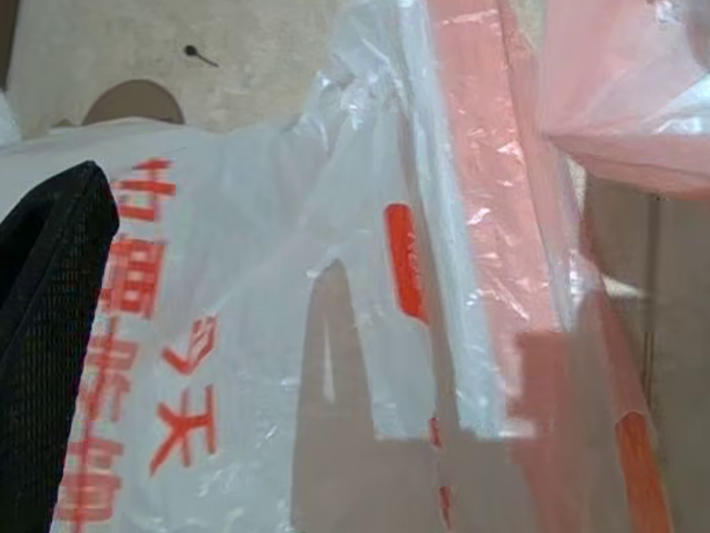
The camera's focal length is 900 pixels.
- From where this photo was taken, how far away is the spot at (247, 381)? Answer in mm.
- Approx. 250 mm.
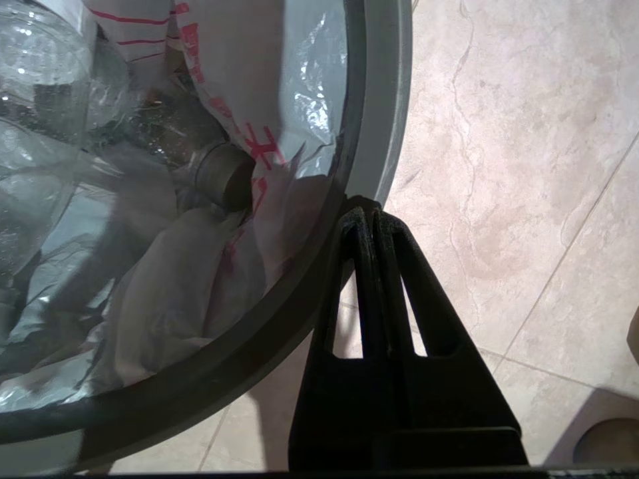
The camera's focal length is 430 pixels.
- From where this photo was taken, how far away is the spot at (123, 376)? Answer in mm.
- Approx. 137 mm.
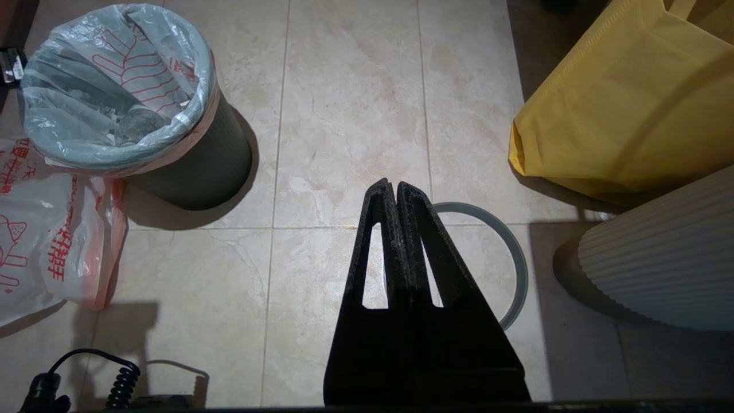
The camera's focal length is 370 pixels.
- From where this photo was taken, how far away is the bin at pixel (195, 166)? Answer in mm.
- Approx. 584 mm.
